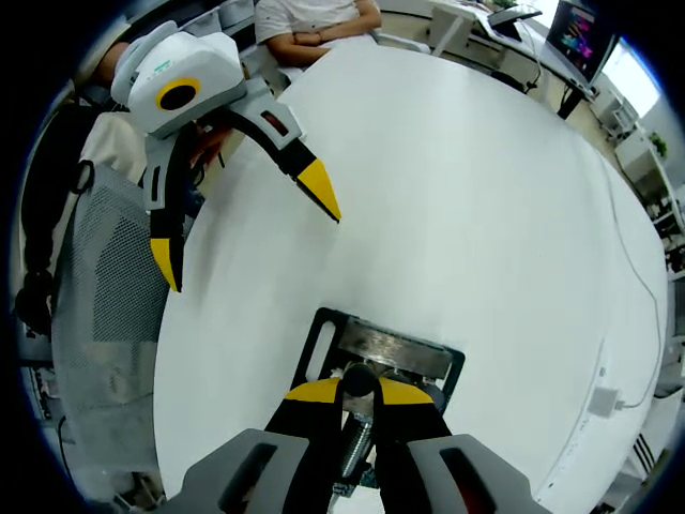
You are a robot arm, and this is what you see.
Question: The spot at column 376, row 378 — depth, in centimetres?
Answer: 12.0

Question: How far away from the viewer does the spot at column 395, row 402 sit, in centimetres?
Answer: 7.9

Question: From this vantage point, how far off is the spot at column 454, row 296, in centimetres?
Answer: 19.1

Question: Let me know the depth of the spot at column 231, row 160. Report lengths in centimetres.
Answer: 23.5

